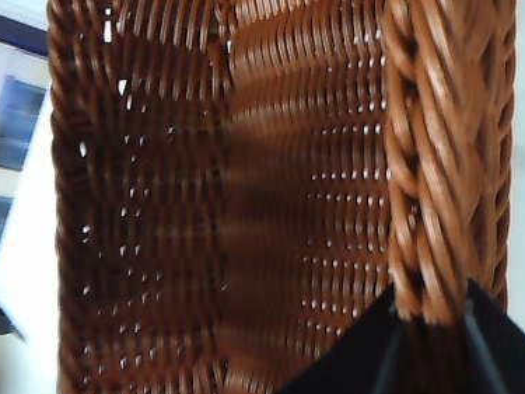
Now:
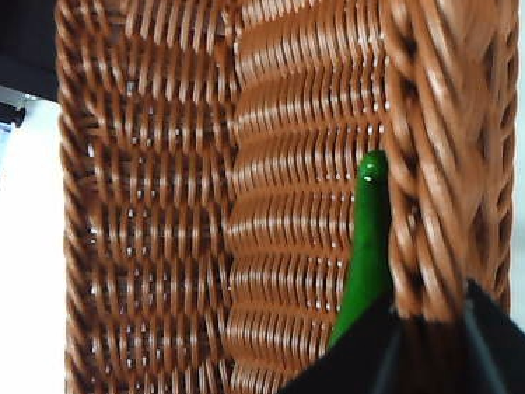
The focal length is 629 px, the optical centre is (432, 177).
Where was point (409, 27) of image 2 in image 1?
moved
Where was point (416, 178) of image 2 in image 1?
moved
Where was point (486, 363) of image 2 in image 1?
on the gripper
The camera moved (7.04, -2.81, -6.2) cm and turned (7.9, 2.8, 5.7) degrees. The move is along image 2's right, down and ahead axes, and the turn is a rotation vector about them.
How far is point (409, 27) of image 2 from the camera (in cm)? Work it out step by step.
Same point in image 1: it moved, so can't triangulate
Estimated depth ~ 11.4 cm
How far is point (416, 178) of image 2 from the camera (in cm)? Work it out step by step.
Same point in image 1: it moved, so can't triangulate
Estimated depth ~ 11.2 cm
